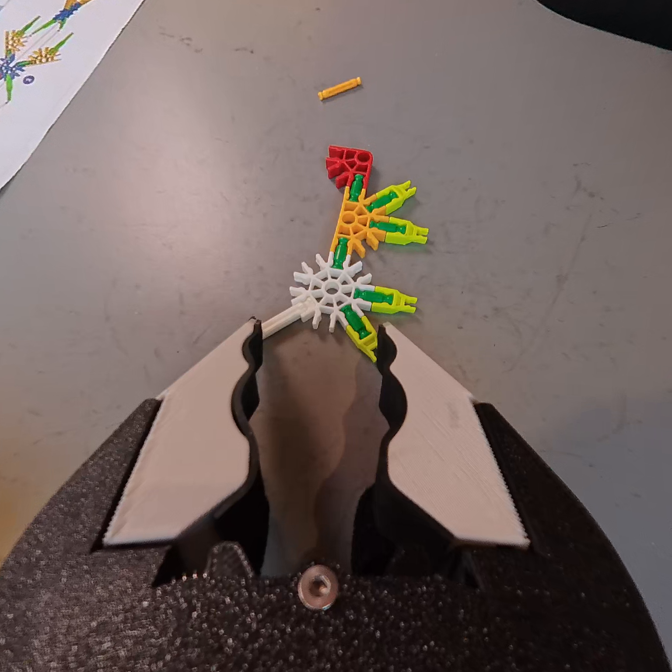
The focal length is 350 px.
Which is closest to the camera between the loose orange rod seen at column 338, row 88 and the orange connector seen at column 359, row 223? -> Going with the orange connector.
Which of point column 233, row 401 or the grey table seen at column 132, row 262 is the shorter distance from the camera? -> Should be point column 233, row 401.
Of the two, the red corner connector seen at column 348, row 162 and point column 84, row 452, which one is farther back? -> The red corner connector seen at column 348, row 162, I'd say.
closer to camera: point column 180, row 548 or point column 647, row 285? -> I'd say point column 180, row 548.
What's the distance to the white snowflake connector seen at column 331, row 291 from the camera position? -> Somewhere near 16.4 cm.
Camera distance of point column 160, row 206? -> I'd say 18.5 cm.
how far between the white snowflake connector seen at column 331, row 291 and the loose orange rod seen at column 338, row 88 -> It's about 12.7 cm.
